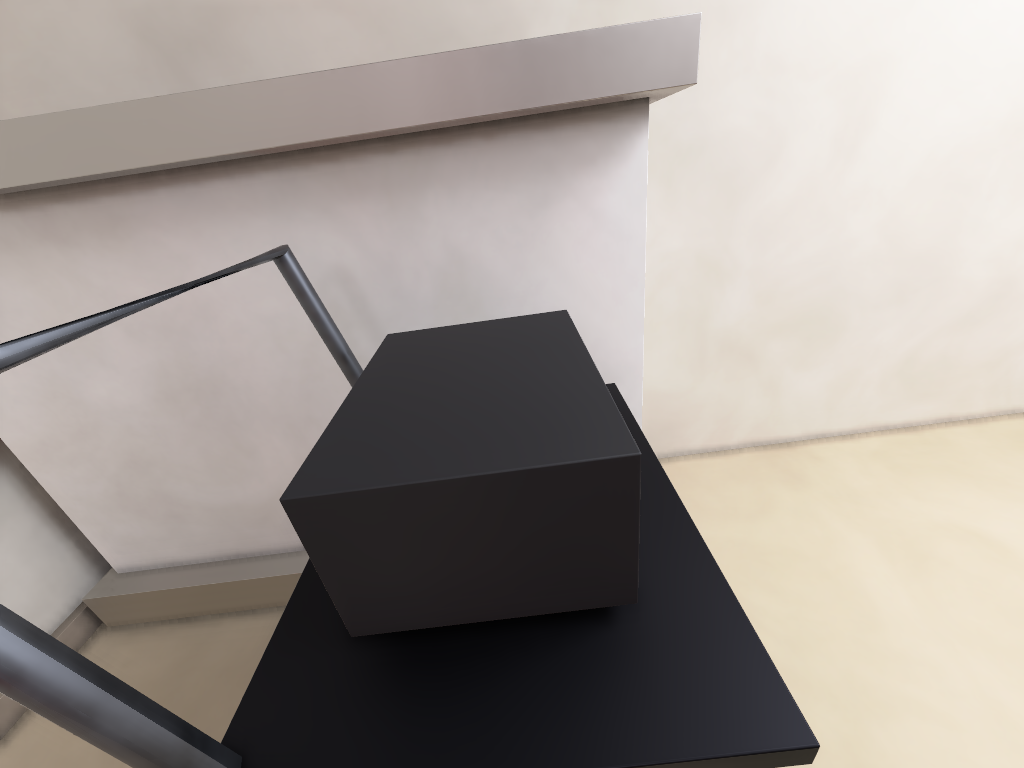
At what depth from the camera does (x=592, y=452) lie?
0.314 meters

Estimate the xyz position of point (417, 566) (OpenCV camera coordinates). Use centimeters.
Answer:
(-8.2, 15.8, 35.4)

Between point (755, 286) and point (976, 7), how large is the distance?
2.459 ft

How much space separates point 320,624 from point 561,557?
280 mm

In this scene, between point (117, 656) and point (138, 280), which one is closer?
point (138, 280)

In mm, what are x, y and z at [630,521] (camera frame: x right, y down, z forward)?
(98, 114, 338)

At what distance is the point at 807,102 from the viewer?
3.438ft

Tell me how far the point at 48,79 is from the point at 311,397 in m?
0.974

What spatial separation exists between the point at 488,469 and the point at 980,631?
132.6 centimetres

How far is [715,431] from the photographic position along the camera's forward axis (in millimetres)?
1517

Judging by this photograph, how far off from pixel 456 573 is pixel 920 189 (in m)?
1.610

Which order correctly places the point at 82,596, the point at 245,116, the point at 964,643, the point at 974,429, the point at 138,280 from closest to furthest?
the point at 245,116
the point at 138,280
the point at 964,643
the point at 82,596
the point at 974,429

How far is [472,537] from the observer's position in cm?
34.0

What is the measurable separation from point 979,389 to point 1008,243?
0.539 metres

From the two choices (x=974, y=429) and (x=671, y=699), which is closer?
(x=671, y=699)

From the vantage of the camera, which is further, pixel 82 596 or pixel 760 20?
pixel 82 596

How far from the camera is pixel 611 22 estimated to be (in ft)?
3.148

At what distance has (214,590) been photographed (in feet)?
3.829

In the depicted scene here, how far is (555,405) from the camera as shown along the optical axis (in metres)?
0.382

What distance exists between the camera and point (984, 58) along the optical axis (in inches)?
40.12

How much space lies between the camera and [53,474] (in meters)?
1.057

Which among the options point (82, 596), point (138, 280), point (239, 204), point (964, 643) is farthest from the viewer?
point (82, 596)

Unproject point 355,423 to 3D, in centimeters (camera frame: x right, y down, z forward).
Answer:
(-15.3, 3.9, 40.1)
